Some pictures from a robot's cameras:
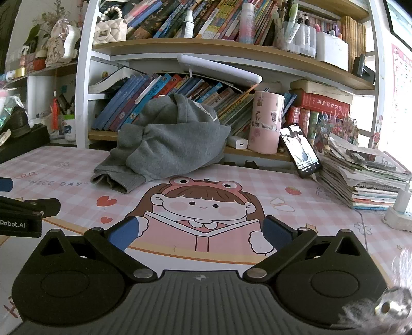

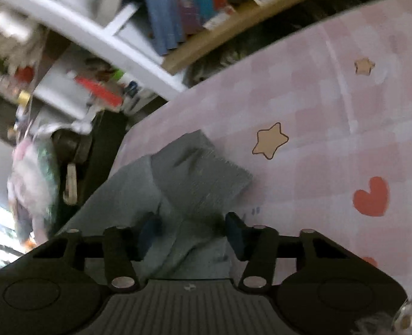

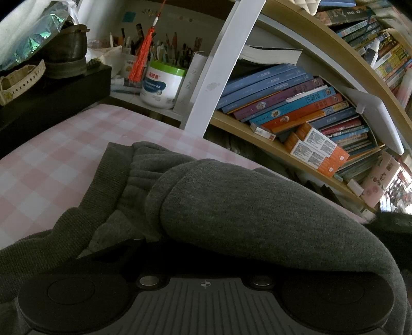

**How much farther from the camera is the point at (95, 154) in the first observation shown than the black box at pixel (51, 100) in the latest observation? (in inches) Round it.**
11 in.

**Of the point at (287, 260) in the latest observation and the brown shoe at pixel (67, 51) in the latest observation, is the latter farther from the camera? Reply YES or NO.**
YES.

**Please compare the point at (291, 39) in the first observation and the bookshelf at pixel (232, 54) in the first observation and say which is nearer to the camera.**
The point at (291, 39) in the first observation.

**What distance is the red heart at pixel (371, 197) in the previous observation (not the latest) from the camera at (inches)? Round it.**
4 in.

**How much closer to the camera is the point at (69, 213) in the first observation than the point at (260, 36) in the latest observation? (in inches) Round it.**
9 in.

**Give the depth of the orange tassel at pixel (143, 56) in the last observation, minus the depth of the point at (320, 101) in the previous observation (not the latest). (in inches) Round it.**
6 in.

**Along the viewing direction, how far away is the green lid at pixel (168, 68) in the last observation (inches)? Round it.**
14 in.

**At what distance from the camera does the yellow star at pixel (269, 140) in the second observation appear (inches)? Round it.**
7 in.

